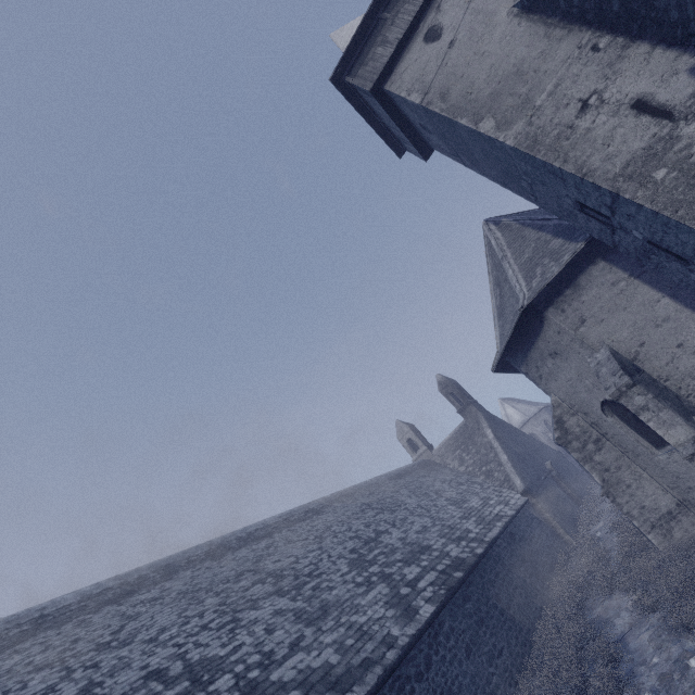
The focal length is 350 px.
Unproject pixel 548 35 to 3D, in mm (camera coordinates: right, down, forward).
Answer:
(4300, -6665, 7418)

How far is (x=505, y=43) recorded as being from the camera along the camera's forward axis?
800 cm

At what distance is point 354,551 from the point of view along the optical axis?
12.9 metres

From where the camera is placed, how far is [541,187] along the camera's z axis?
871 cm

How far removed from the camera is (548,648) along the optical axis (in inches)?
395

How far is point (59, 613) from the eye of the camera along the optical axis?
9.73 m

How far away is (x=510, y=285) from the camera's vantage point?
12.0 meters

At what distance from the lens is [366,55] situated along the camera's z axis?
34.0 feet

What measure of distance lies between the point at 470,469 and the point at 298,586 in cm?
1647

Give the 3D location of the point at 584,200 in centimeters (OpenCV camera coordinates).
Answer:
(521, -323, 763)

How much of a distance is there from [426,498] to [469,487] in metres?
3.75

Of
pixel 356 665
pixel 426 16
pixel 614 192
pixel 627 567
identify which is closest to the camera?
pixel 614 192

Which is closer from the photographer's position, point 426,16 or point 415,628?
point 415,628

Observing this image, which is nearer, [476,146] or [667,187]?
[667,187]

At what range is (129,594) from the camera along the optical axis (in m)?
10.7

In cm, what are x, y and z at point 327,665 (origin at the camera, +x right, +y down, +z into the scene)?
(-43, 681, 745)

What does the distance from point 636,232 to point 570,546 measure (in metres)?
15.4

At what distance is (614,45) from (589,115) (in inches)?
52.0

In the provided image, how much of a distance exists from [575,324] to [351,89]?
1015 cm

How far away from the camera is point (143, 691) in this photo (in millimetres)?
6957

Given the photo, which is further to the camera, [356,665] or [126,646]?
[126,646]

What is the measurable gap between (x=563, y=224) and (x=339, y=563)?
1343 cm

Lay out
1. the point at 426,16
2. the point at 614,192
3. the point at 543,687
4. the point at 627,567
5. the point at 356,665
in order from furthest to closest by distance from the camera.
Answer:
the point at 627,567 → the point at 426,16 → the point at 543,687 → the point at 356,665 → the point at 614,192
